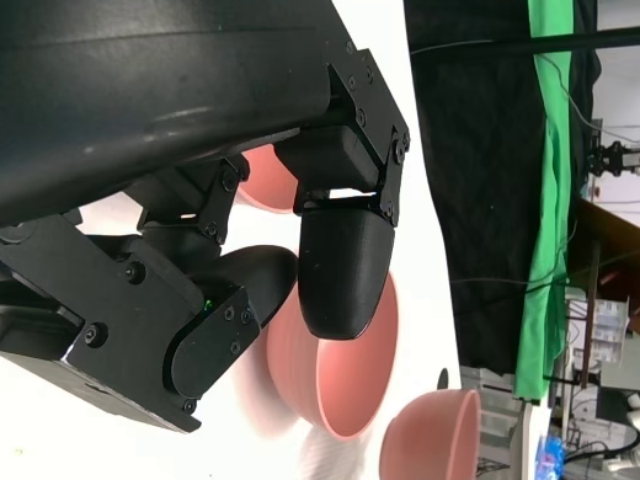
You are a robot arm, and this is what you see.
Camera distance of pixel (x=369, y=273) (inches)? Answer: 5.2 in.
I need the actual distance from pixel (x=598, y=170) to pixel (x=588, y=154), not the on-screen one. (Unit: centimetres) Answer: 5.1 cm.
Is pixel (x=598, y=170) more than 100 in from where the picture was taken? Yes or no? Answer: No.
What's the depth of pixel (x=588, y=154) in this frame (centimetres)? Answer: 128.5 cm.
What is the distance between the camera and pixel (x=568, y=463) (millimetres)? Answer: 2989 mm.
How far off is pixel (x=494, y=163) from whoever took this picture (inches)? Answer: 34.4 in.
